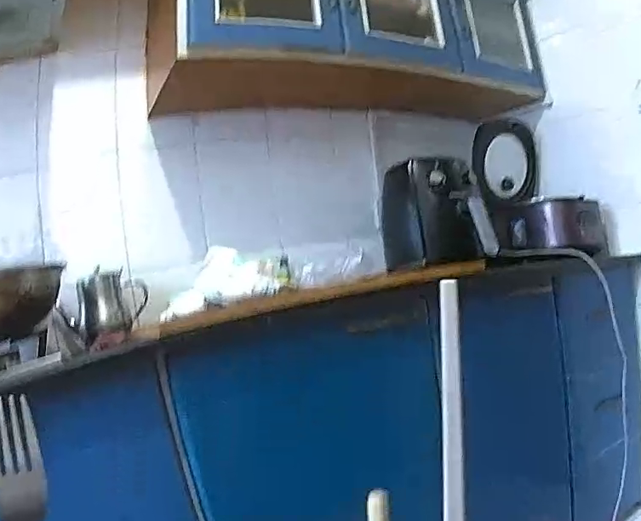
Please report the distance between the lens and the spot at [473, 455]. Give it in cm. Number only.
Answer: 92
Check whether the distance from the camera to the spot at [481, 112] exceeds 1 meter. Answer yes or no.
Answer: Yes
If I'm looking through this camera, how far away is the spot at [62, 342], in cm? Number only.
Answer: 104
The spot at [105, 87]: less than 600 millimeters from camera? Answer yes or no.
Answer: No
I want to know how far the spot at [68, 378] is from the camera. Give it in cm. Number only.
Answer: 62
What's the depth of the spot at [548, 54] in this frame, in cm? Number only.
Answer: 148
